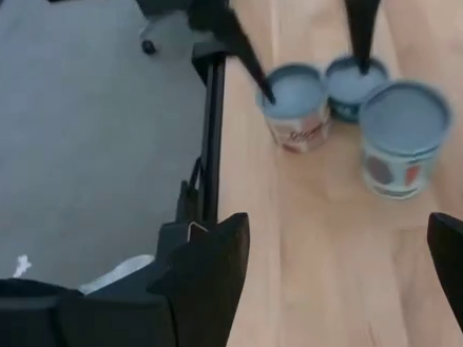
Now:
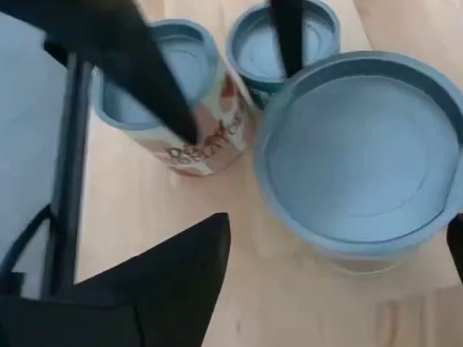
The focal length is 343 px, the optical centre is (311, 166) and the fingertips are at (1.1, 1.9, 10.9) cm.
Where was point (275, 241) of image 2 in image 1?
[339, 193]
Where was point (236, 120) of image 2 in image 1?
[326, 122]
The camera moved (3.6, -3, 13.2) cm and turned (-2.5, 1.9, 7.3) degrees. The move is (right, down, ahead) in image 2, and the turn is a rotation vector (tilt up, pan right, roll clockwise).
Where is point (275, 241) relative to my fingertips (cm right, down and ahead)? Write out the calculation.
In image 1: (339, 193)
Lens distortion: small
Without the rotation = (339, 193) rotated by (2.5, -1.9, -7.3) degrees = (330, 175)
Shift in y = 175 − 241 = -66 px
Pixels from centre = 175 − 166 = 9 px
Depth = (focal length × move down − pixels from centre × move ahead) / shift = (343 × (-3) − 9 × 13.2) / (-66) = (-1029 − 118.8) / (-66) = -1147.8 / (-66) = 17.4 cm
Right of the camera = (x − centre x) × depth / focal length = (275 − 311) × 17.4 / 343 = -1.8 cm
Down from the camera = (y − centre y) × depth / focal length = (241 − 166) × 17.4 / 343 = 3.8 cm
Offset = (right, down, depth) − fingertips = (-1.8, 3.8, 17.4) − (1.1, 1.9, 10.9) = (-2.9, 1.9, 6.5) cm
Is that point where the fingertips would close? no
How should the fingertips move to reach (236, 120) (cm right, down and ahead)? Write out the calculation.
In image 1: (326, 122)
Lens distortion: small
Without the rotation = (326, 122) rotated by (2.5, -1.9, -7.3) degrees = (308, 106)
Shift in x = 308 − 236 = 72 px
Pixels from centre = 308 − 311 = -3 px
Depth = (focal length × move right − pixels from centre × move ahead) / shift = (343 × 3.6 − (-3) × 13.2) / 72 = (1234.8 − (-39.6)) / 72 = 1274.4 / 72 = 17.7 cm
Right of the camera = (x − centre x) × depth / focal length = (236 − 311) × 17.7 / 343 = -3.9 cm
Down from the camera = (y − centre y) × depth / focal length = (120 − 166) × 17.7 / 343 = -2.4 cm
Offset = (right, down, depth) − fingertips = (-3.9, -2.4, 17.7) − (1.1, 1.9, 10.9) = (-5.0, -4.3, 6.8) cm
Is that point where the fingertips would close? no
